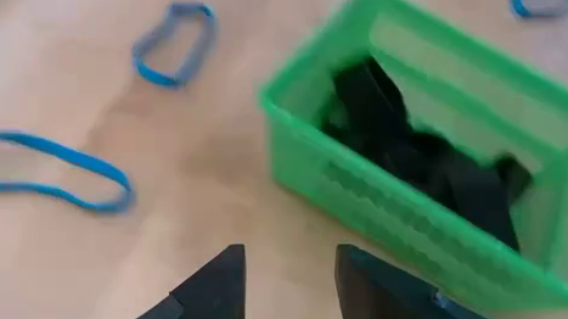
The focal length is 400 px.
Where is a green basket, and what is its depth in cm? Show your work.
Position in the image: (477, 98)
Edge pixels: (410, 262), (518, 62)
Span in the image = sqrt((518 - 410)^2 + (262 - 62)^2) = 227 px
Actual span: about 11.2 cm
Distance = focal length * actual span / span in the image = 400 * 11.2 / 227 = 19.7 cm
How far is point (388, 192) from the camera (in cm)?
15.1
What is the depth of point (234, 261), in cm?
9.2
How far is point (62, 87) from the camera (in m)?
0.207
